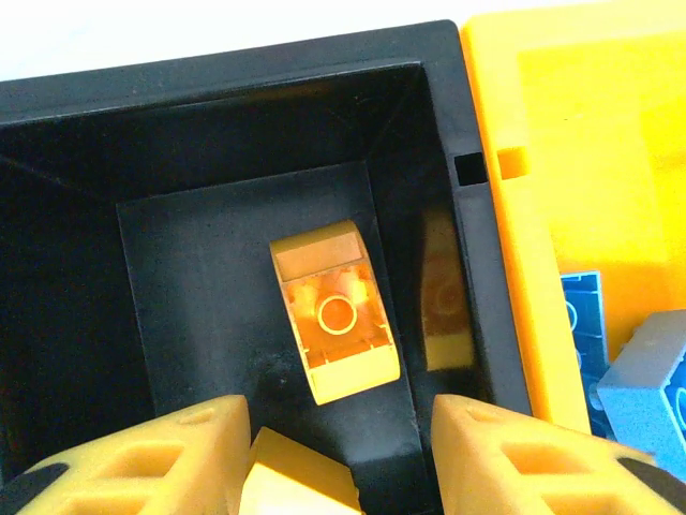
How far does the spot at pixel (162, 370) sit from the spot at pixel (490, 175), in inches?
Answer: 5.2 inches
From where this photo was taken, how far away is the spot at pixel (391, 371), in inches?
Answer: 5.7 inches
From the spot at pixel (276, 407), how far is the spot at pixel (607, 27), in inches?
Answer: 6.1 inches
Which is closer to where the photo was taken from, the spot at pixel (276, 407) or the spot at pixel (490, 175)?
Answer: the spot at pixel (490, 175)
Can you tell me whether the spot at pixel (162, 370) or the spot at pixel (607, 27) is closer to the camera?
Answer: the spot at pixel (607, 27)
camera to the spot at pixel (628, 195) distance pls
In inches, please.
Answer: 6.9 inches
